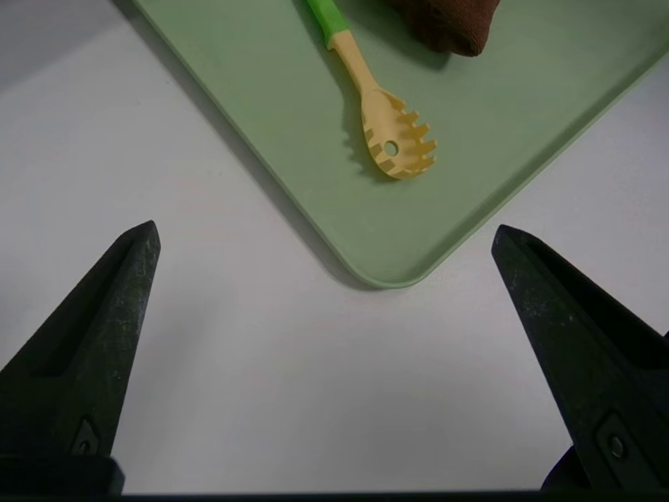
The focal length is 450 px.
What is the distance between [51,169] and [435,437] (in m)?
0.26

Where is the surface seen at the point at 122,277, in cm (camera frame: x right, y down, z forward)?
(-4.6, 0.6, 9.4)

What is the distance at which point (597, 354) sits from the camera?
0.284ft

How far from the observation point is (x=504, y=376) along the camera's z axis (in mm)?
281

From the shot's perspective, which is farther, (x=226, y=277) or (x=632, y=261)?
(x=632, y=261)

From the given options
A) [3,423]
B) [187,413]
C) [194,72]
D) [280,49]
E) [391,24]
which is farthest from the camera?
[391,24]

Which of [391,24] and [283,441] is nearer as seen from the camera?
[283,441]

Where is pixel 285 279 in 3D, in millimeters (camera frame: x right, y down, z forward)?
(-28, 16, 254)

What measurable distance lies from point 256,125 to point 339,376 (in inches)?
6.00

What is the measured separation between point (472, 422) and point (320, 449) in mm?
92

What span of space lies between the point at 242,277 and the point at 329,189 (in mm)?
73

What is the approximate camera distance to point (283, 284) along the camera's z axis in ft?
0.83

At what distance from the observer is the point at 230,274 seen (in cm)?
24.6

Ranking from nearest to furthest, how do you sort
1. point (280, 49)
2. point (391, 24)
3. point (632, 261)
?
point (280, 49) < point (391, 24) < point (632, 261)

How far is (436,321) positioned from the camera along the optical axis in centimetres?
27.5

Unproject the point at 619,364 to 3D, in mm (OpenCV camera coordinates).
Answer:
(49, 20, 82)

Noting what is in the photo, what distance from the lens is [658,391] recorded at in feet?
0.25

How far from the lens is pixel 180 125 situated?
25.2 centimetres

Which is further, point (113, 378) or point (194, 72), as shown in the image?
point (194, 72)

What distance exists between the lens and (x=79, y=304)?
0.09m

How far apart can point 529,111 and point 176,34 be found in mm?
237

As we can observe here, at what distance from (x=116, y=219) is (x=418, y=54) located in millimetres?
218

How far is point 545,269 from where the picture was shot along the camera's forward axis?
0.11 m
